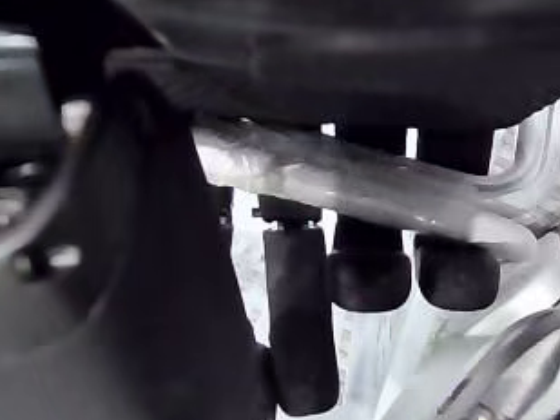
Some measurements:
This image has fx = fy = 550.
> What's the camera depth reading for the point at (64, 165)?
2.0 in
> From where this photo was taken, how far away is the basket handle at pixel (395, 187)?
3.8 in
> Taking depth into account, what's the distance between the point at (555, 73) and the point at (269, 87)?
1.3 in
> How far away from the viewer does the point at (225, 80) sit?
2.5 in
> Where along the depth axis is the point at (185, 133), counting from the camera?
2.5 in
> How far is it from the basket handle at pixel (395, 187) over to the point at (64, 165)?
2.4 in
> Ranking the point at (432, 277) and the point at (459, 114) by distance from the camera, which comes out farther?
the point at (432, 277)
